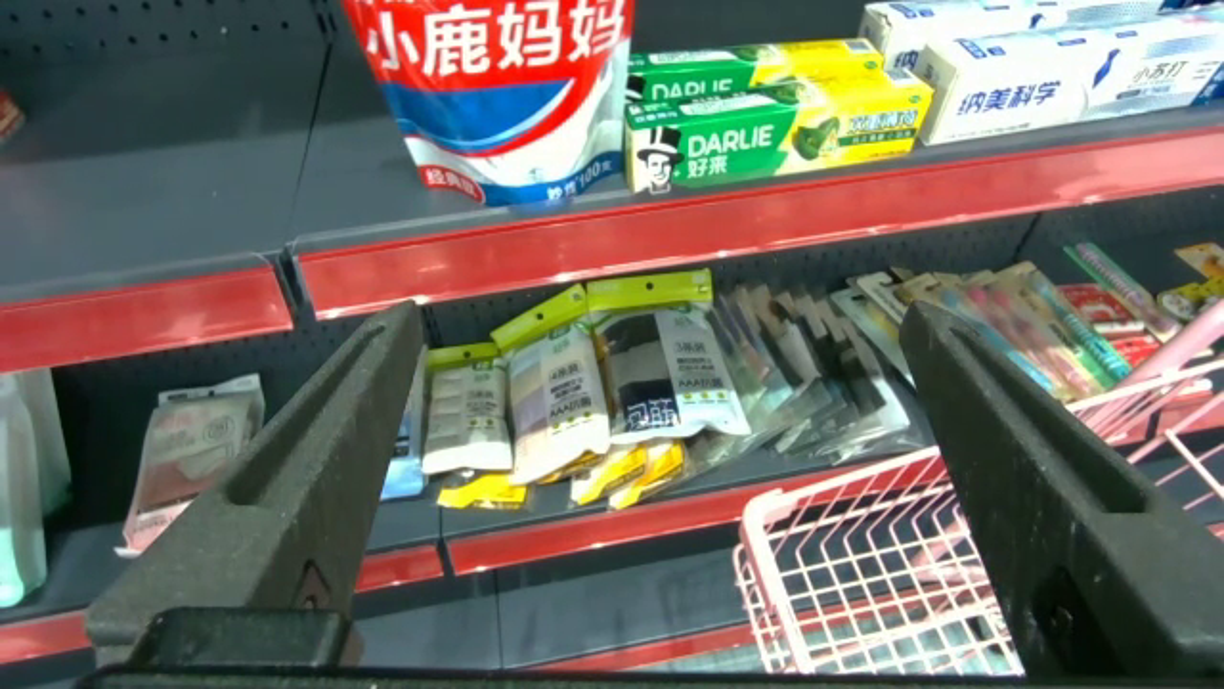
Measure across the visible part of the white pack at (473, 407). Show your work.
Physical size: about 8.2 cm
Edges: (429, 410), (504, 406)
Apparent size = sqrt((504 - 429)^2 + (410 - 406)^2) = 75 px
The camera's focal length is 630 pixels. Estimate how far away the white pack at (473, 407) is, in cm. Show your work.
Depth = focal length * physical size / apparent size = 630 * 8.2 / 75 = 68.9 cm
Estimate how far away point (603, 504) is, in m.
0.66
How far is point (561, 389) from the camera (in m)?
0.68
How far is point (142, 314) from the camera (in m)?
0.35
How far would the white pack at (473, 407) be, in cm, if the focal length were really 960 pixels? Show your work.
Depth = focal length * physical size / apparent size = 960 * 8.2 / 75 = 105.0 cm
